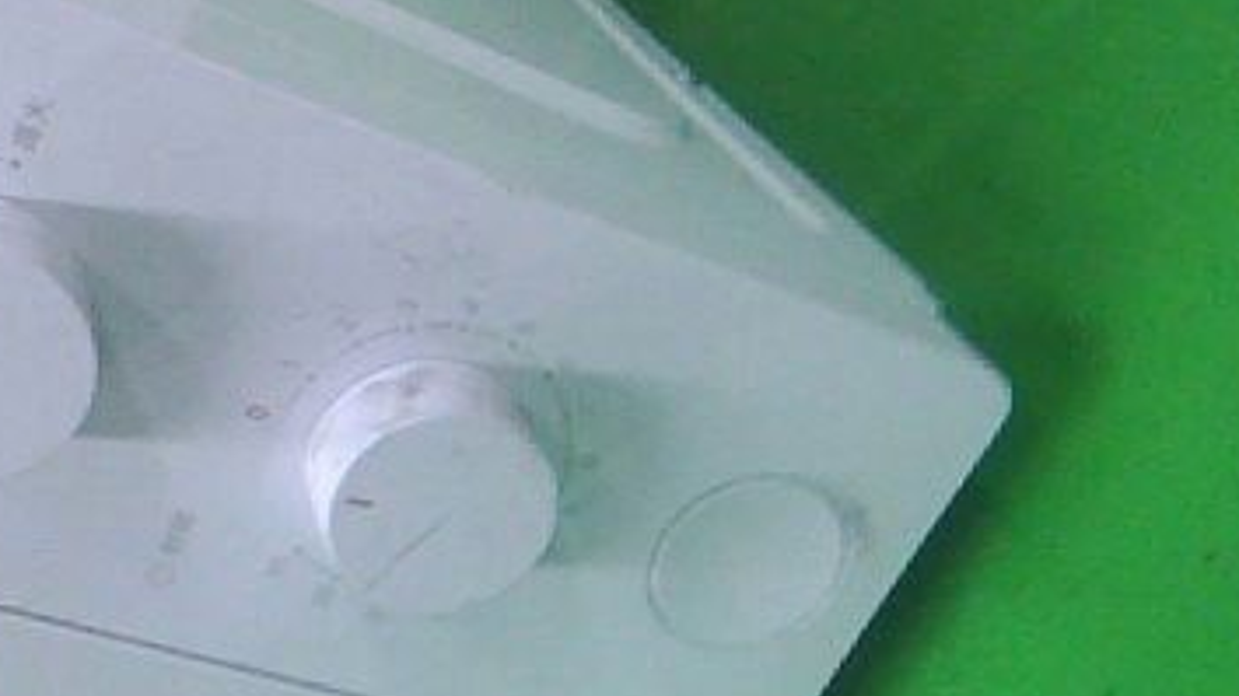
How wide should I open the fingers to get around the button, in inches? Reply in plain English.

Something like 1.4 inches.

Depth of the button from the viewer, in inches? Reply in plain English.

Estimated at 11.5 inches.

